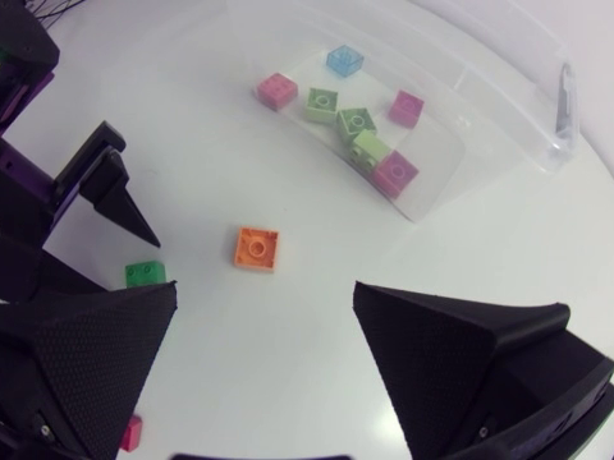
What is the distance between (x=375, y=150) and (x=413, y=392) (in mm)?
196

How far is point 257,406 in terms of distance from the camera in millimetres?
207

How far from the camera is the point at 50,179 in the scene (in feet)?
0.439

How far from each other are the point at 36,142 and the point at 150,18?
29.6cm

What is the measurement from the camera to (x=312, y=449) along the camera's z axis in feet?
0.649

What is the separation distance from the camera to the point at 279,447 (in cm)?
19.6

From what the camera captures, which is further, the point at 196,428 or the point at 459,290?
the point at 459,290

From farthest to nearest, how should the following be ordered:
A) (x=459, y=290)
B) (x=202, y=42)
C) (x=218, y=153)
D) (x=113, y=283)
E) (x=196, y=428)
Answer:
1. (x=202, y=42)
2. (x=218, y=153)
3. (x=459, y=290)
4. (x=113, y=283)
5. (x=196, y=428)

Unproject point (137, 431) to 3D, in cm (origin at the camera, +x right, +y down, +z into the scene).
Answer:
(-13.9, 18.1, 17.6)

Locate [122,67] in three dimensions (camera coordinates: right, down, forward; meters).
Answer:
(-0.265, -0.241, 0.314)

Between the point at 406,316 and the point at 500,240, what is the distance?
271 millimetres

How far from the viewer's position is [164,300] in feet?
0.260

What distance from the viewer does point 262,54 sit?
0.220 m

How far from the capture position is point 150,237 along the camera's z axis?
0.200 metres

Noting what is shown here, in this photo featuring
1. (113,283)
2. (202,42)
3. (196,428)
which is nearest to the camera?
(196,428)

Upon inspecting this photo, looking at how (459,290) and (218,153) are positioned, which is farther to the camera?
(218,153)

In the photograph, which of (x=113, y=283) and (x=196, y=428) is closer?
(x=196, y=428)

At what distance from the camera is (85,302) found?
0.047 metres

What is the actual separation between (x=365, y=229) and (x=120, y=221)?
0.662ft

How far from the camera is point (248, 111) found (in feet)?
0.964

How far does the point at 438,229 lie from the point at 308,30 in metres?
0.212

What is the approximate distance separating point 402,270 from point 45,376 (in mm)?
258

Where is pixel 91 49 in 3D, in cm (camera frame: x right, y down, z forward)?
(-37.1, -32.2, 33.2)
